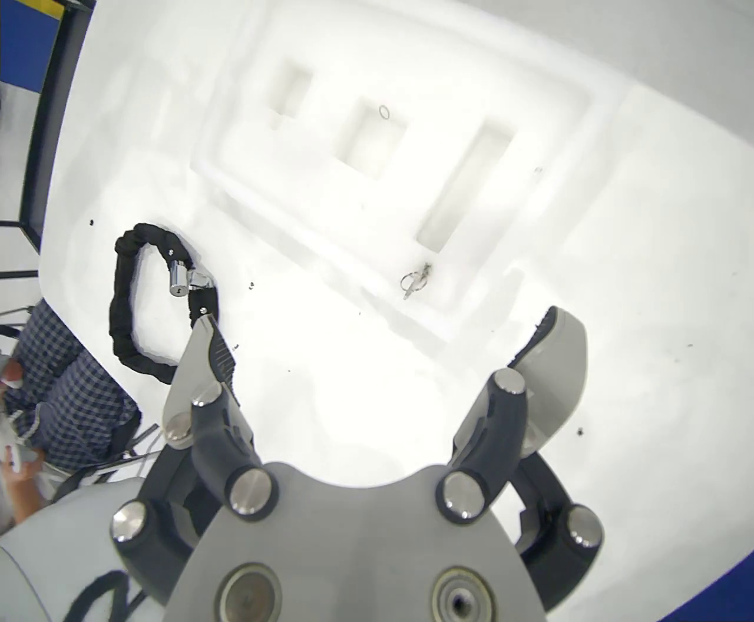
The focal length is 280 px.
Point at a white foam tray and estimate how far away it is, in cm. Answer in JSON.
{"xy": [448, 88], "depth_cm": 20.2}
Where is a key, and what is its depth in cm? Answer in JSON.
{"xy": [415, 280], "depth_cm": 22.7}
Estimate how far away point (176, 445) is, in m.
0.08
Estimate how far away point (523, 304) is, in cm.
23.0
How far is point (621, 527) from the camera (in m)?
0.22
